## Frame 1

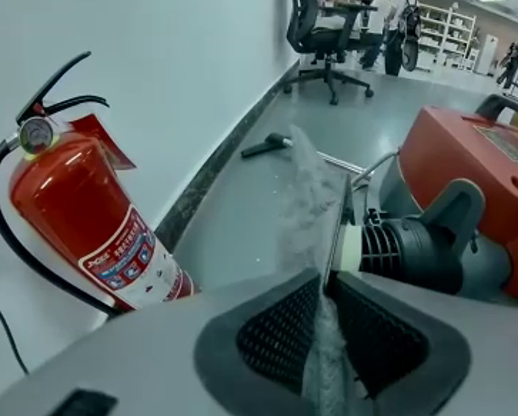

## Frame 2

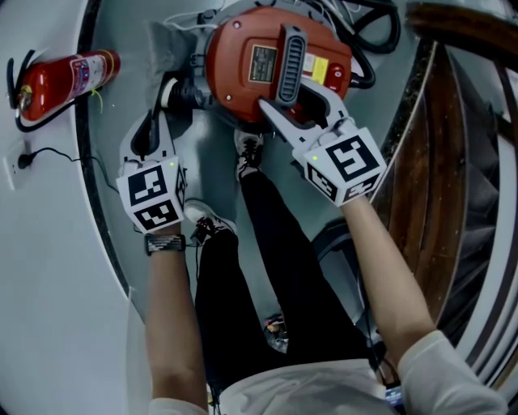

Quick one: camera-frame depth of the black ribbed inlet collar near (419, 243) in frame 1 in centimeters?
approximately 10.6 cm
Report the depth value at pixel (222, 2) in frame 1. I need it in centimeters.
approximately 53.5 cm
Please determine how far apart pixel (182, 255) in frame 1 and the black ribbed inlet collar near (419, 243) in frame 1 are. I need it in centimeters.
approximately 57.3 cm
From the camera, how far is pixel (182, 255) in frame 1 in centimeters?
approximately 58.9 cm
